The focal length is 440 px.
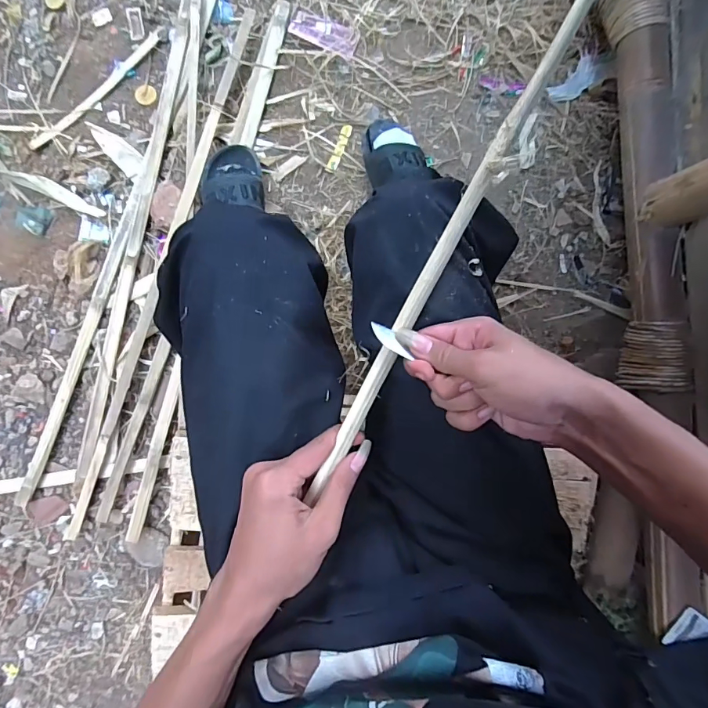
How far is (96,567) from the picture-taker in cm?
81.6

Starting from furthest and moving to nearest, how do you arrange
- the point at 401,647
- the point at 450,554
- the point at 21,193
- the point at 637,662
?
the point at 21,193, the point at 637,662, the point at 450,554, the point at 401,647

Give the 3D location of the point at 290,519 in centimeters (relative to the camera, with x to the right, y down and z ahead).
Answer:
(-4.3, 11.1, 29.5)

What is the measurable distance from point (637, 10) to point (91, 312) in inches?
36.68

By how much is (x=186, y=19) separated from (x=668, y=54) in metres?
0.740

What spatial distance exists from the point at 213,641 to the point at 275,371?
0.185 meters

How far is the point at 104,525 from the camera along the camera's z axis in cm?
80.9

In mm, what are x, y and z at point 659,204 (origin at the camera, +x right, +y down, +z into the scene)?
(373, -183, 536)

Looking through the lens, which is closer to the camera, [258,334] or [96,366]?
[258,334]

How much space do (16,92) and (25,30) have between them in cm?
10.7

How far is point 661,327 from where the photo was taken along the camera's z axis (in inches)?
22.12

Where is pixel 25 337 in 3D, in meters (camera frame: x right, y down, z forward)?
(-0.595, -0.029, 0.795)

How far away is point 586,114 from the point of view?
797mm

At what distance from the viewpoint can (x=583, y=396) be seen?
26.9 centimetres

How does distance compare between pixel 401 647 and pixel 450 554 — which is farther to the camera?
pixel 450 554

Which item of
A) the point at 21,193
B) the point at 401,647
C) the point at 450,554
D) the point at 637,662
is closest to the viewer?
the point at 401,647

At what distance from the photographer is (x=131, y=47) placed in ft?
2.566

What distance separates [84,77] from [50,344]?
48.2 centimetres

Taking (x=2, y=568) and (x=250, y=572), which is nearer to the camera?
(x=250, y=572)

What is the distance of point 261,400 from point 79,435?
2.148ft

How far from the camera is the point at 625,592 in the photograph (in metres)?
0.716

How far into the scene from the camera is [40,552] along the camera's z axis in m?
0.808

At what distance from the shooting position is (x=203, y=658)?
28.7 cm
